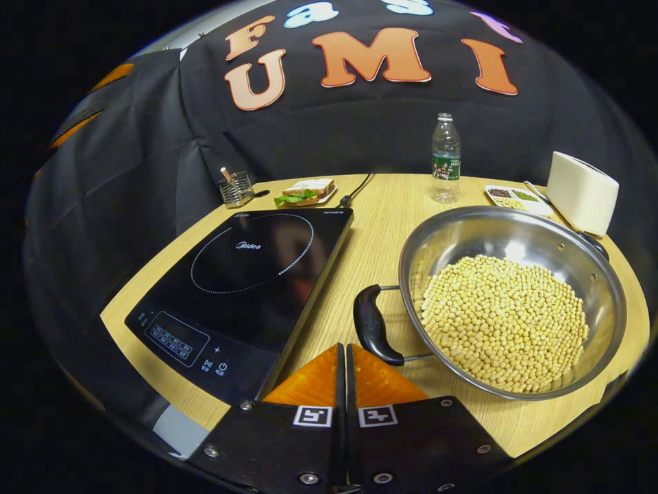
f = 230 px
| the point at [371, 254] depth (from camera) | 12.5 inches |
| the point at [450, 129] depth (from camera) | 12.6 inches |
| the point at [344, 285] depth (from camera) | 10.7 inches |
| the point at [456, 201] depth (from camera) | 16.3 inches |
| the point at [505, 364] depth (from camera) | 4.8 inches |
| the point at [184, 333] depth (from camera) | 6.9 inches |
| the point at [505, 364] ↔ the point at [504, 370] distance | 0.3 inches |
